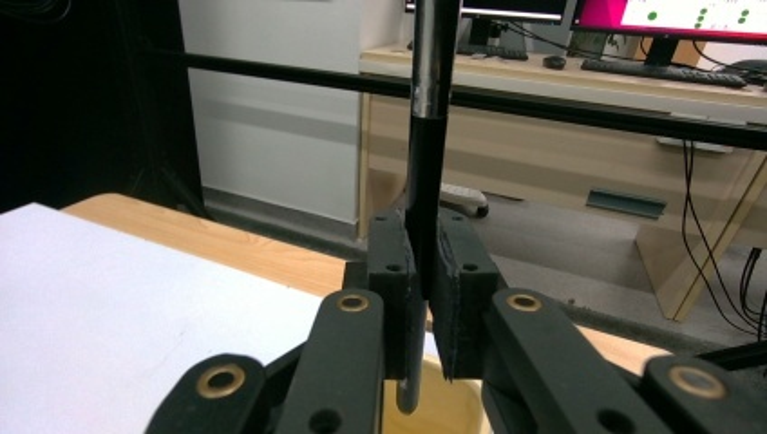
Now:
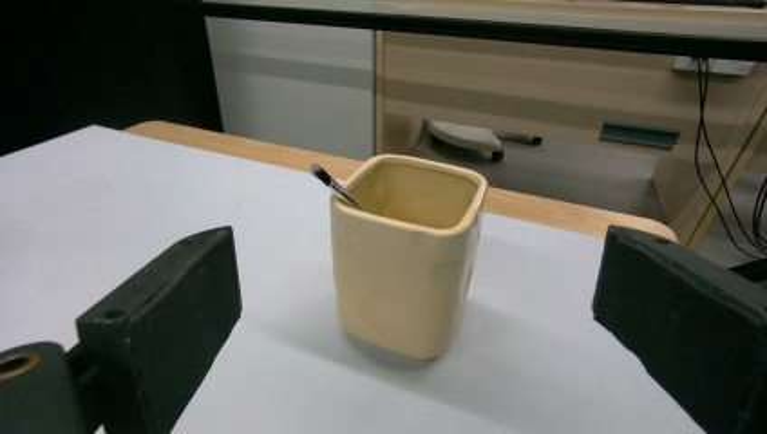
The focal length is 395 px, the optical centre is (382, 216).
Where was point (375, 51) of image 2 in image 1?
[361, 108]
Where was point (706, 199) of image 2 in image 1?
[693, 270]
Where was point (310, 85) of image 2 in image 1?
[293, 137]
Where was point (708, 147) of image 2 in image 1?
[694, 219]
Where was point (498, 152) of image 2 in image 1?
[483, 208]
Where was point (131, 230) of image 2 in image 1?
[37, 374]
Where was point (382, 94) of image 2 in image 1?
[367, 150]
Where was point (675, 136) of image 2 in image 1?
[661, 206]
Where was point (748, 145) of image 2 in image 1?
[733, 219]
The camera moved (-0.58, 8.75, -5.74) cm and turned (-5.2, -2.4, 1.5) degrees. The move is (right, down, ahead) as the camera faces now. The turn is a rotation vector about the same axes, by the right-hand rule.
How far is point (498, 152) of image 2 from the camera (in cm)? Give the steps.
Match in image 1: (483, 208)
Lens distortion: small
Without the rotation = (483, 208) rotated by (5.2, 2.4, -1.5) degrees = (501, 169)
Parallax in y = 169 - 152 = 17 px
Pixels from centre = 169 - 216 = -47 px
Depth = (focal length * move down - pixels from centre * move ahead) / parallax = (395 * 8.75 - (-47) * (-5.74)) / 17 = (3456.25 - 269.78) / 17 = 3186.47 / 17 = 187.4 cm
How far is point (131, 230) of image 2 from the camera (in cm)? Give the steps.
Match in image 1: (37, 374)
Lens distortion: small
Without the rotation = (37, 374) rotated by (5.2, 2.4, -1.5) degrees = (79, 337)
Parallax in y = 337 - 230 = 107 px
Pixels from centre = 337 - 216 = 121 px
Depth = (focal length * move down - pixels from centre * move ahead) / parallax = (395 * 8.75 - 121 * (-5.74)) / 107 = (3456.25 - (-694.54)) / 107 = 4150.79 / 107 = 38.8 cm
